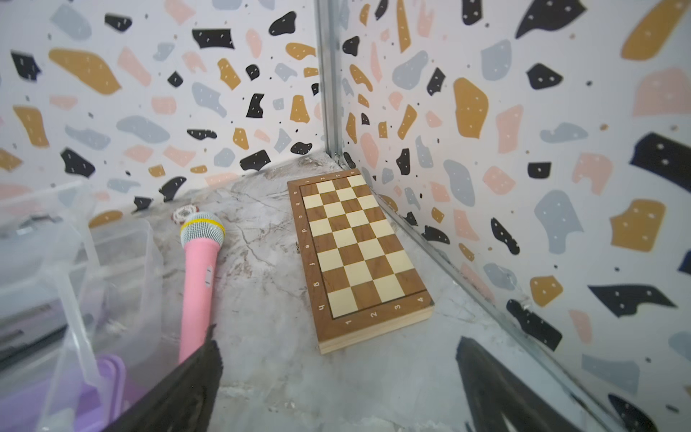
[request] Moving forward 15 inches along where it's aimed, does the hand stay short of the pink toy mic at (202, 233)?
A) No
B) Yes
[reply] A
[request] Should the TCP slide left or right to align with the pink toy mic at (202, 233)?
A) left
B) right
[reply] A
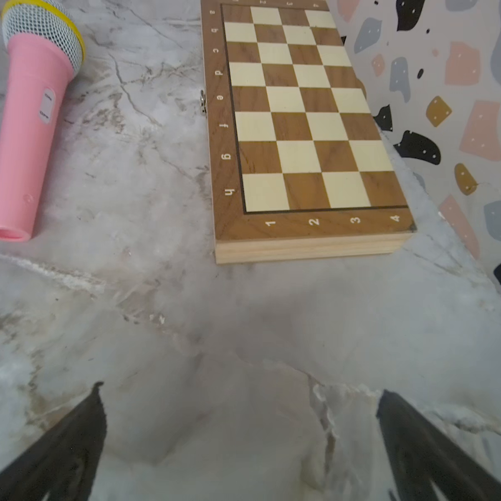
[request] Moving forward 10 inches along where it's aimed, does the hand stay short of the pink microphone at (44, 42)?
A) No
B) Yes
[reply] A
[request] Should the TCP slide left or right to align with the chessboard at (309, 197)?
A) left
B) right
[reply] B
